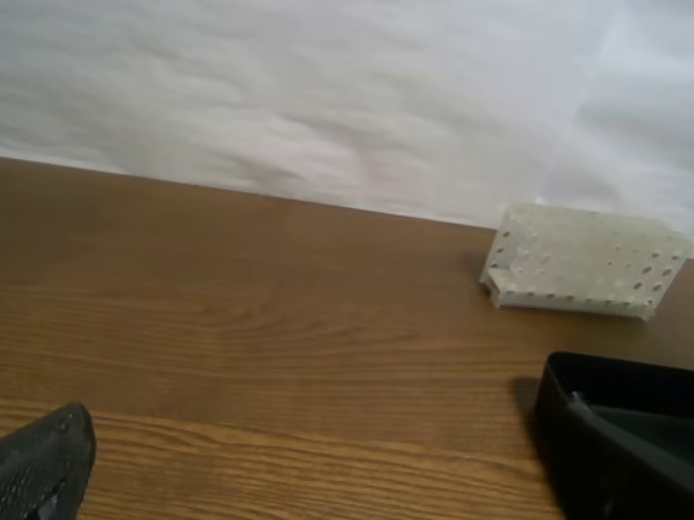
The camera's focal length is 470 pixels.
> How close are the fingertips to the white perforated rack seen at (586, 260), distance-wise? Tell me briefly.
That's about 448 millimetres.
